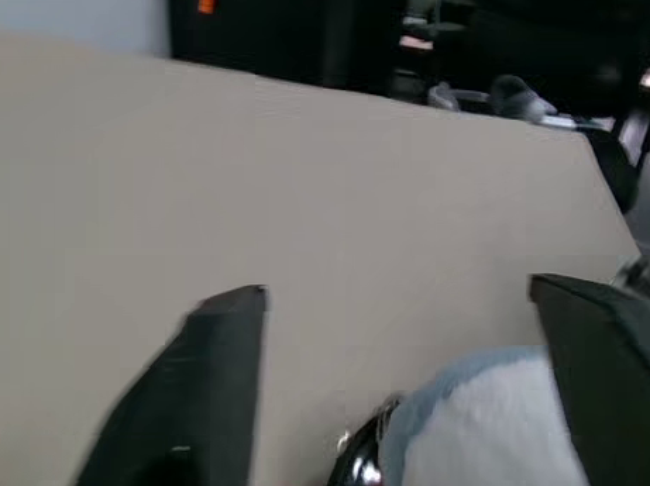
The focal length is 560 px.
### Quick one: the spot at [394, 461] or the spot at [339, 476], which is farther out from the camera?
the spot at [339, 476]

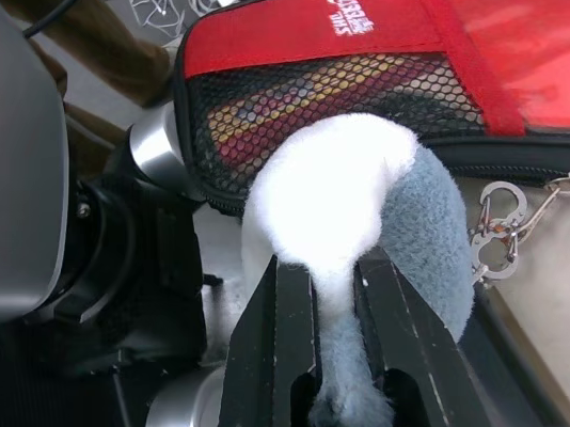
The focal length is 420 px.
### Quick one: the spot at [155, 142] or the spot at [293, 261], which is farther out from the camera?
the spot at [155, 142]

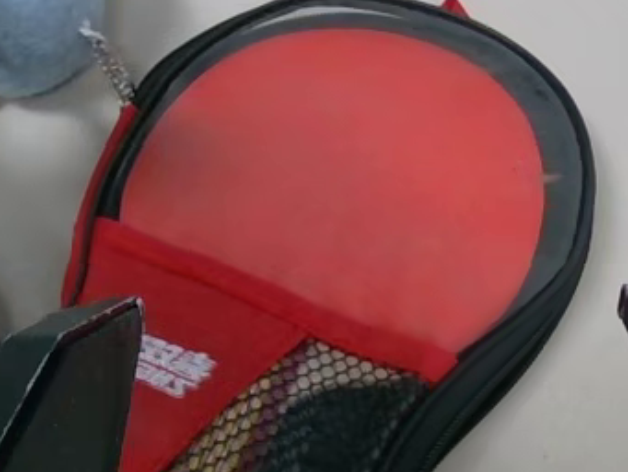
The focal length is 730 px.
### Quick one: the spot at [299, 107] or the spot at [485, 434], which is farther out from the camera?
the spot at [299, 107]

